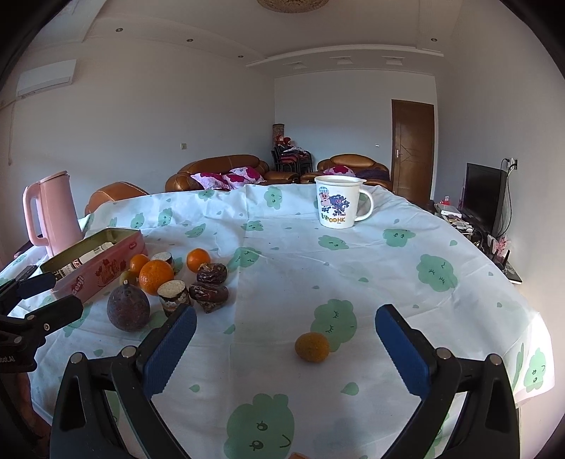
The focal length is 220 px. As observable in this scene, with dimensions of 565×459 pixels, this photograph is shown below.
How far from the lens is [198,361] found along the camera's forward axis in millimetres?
152

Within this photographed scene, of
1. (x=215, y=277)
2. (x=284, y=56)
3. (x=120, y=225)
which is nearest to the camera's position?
(x=215, y=277)

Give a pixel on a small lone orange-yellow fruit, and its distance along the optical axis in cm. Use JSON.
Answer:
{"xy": [311, 347], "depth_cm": 15.3}

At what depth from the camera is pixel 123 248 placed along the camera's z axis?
278mm

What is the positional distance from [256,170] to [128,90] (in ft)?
8.245

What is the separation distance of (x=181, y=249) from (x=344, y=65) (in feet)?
15.245

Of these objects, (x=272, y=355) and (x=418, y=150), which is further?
(x=418, y=150)

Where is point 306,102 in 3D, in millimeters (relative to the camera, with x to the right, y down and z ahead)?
(460, -3018, 3945)

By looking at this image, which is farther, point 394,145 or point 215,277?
point 394,145

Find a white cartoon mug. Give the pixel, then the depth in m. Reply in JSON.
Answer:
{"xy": [338, 205], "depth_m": 0.400}

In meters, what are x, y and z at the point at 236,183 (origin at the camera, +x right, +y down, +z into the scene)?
(-0.660, -0.820, 2.826)

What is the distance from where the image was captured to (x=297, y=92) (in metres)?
3.927

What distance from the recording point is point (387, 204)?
0.413 metres

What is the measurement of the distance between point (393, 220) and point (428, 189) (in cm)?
421.7

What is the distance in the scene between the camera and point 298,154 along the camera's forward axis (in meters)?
4.029

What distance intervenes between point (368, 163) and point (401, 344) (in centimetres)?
401.4

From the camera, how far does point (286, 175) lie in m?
3.671

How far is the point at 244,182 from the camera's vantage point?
293.6 cm

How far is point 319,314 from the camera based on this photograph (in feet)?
0.678
